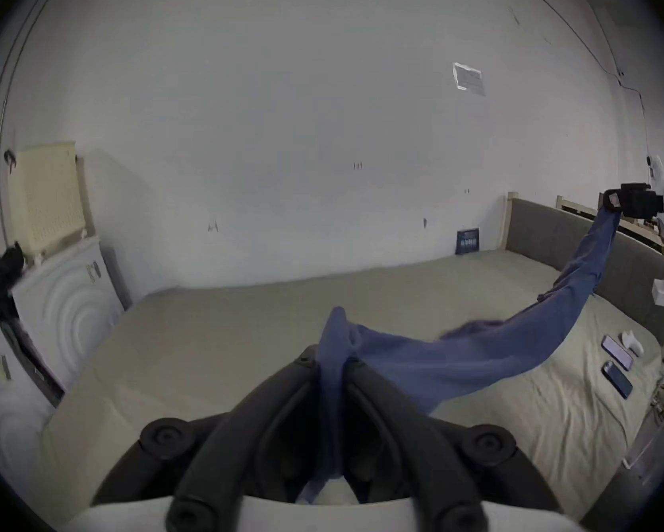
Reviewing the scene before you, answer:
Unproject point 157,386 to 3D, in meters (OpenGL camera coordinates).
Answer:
(-0.439, -0.313, -0.408)

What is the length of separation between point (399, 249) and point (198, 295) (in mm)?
945

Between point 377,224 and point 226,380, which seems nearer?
point 226,380

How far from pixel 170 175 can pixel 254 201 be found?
1.319 feet

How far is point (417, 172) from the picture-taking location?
0.93 m

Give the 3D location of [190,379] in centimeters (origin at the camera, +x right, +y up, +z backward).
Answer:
(-35.4, -29.0, -45.1)

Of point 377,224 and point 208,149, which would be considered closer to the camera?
point 208,149

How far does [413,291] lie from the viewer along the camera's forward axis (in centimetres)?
81.9

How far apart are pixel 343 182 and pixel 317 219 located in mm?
190

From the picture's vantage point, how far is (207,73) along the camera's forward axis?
591 millimetres

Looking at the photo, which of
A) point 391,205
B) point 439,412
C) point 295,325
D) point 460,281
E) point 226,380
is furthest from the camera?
point 391,205

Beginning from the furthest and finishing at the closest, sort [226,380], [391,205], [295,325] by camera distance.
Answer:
1. [391,205]
2. [295,325]
3. [226,380]

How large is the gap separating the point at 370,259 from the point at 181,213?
0.89 meters

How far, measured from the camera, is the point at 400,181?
0.93 meters

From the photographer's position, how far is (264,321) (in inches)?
27.41

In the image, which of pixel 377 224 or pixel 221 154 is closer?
pixel 221 154

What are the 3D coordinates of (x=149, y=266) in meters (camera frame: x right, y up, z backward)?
(-0.893, -0.017, -0.871)

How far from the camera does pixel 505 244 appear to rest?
3.586ft

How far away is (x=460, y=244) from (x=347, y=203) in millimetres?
694

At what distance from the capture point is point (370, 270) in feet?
3.34

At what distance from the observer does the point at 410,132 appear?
84.9 cm

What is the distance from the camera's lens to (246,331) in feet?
2.13

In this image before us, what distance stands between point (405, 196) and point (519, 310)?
678mm
